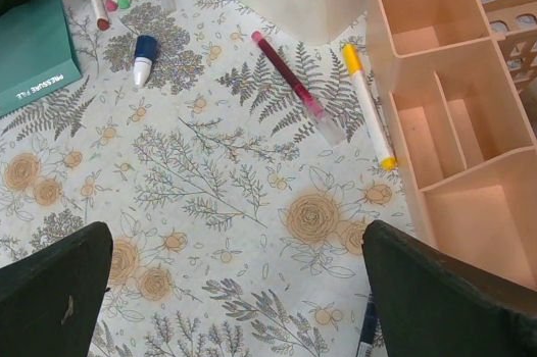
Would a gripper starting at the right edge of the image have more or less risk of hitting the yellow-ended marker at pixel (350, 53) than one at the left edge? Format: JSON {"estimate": "more"}
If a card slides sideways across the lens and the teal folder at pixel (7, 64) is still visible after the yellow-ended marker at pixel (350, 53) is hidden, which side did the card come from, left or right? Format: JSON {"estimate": "right"}
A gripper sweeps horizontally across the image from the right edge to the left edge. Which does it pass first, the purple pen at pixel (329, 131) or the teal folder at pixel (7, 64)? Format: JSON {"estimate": "the purple pen"}
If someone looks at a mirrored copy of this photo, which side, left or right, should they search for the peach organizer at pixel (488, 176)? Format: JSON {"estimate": "left"}
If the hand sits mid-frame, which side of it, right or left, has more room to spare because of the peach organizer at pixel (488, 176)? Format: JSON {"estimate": "left"}
